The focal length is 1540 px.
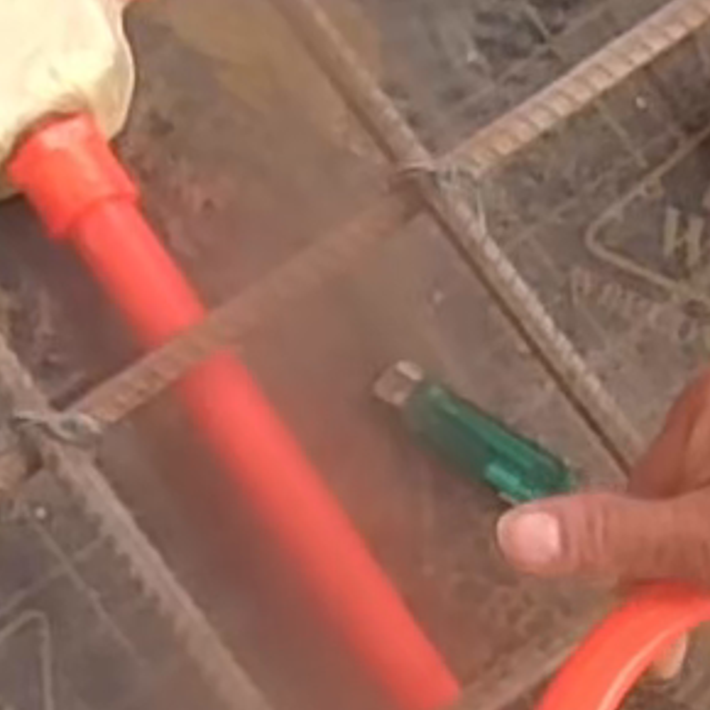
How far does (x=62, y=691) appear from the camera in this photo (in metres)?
0.564

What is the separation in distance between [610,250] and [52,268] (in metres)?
0.208

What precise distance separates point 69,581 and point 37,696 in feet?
0.142

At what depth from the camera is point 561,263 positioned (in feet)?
1.901

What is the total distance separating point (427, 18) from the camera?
1.948ft

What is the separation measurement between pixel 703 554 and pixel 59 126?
274 mm

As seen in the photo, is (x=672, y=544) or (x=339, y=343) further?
(x=339, y=343)

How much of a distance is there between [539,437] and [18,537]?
194 millimetres

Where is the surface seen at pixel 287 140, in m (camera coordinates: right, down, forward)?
(-0.024, -0.079, 0.588)

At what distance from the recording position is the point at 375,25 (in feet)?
1.946

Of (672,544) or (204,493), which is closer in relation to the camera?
(672,544)

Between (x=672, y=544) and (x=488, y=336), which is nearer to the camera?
(x=672, y=544)

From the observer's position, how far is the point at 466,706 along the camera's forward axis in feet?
1.651

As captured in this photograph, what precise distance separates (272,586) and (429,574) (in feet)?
0.190

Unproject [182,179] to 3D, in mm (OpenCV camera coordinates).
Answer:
(-63, -64, 587)

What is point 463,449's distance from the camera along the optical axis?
1.822ft

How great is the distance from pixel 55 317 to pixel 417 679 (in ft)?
0.629

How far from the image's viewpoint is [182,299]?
54.3 centimetres

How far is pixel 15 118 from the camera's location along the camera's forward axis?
0.546 meters

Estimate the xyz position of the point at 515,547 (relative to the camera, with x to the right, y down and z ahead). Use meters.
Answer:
(0.044, 0.052, 0.415)

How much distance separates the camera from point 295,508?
0.535 metres
